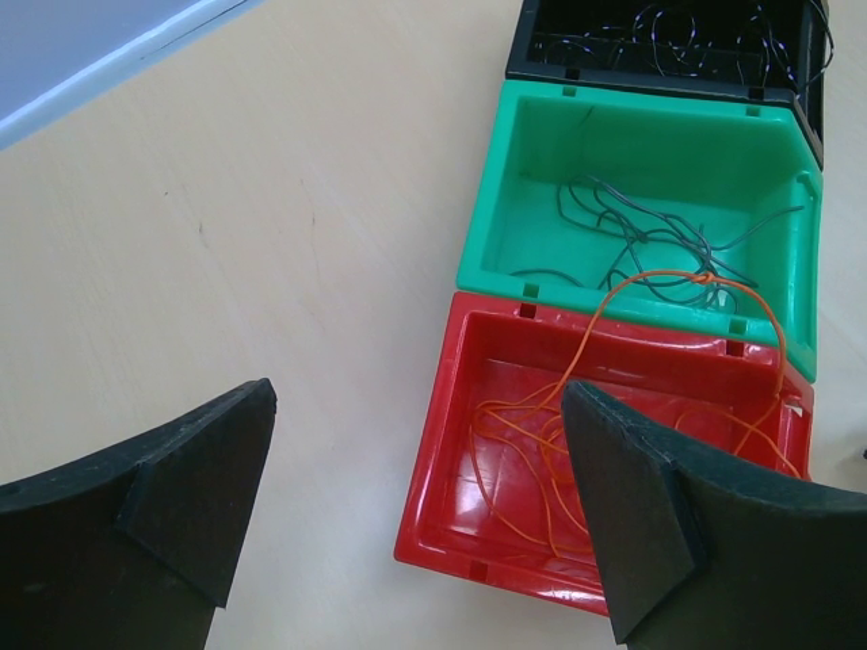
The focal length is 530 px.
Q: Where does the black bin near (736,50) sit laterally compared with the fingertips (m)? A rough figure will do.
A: right: 0.20
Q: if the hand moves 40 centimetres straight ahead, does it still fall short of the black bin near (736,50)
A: No
